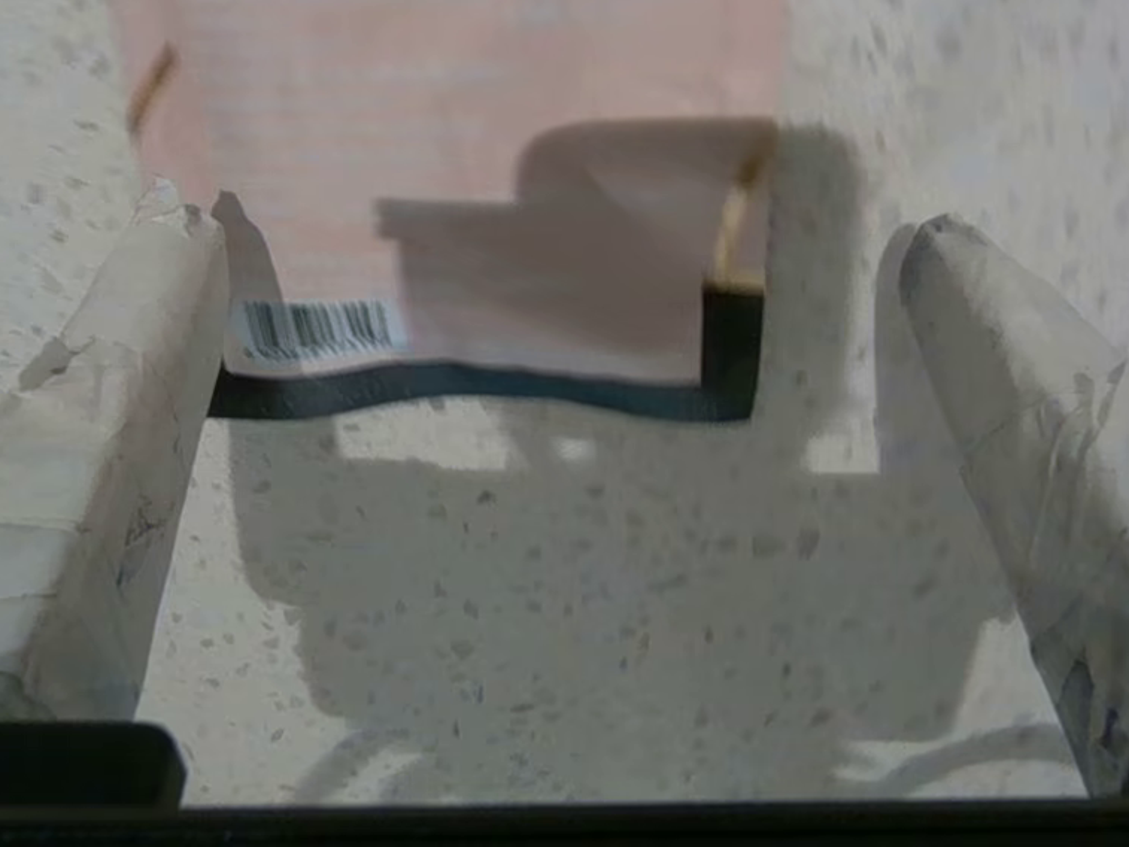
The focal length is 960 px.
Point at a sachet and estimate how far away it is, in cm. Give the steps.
Position in the image: (458, 72)
Edges: (130, 98), (779, 98)
Apparent span = 779 - 130 = 649 px
True span ≈ 8.6 cm
Depth = focal length · true span / apparent span = 960 · 8.6 / 649 = 12.7 cm
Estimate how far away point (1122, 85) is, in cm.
11.6
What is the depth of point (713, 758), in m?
0.165
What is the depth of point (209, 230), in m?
0.122
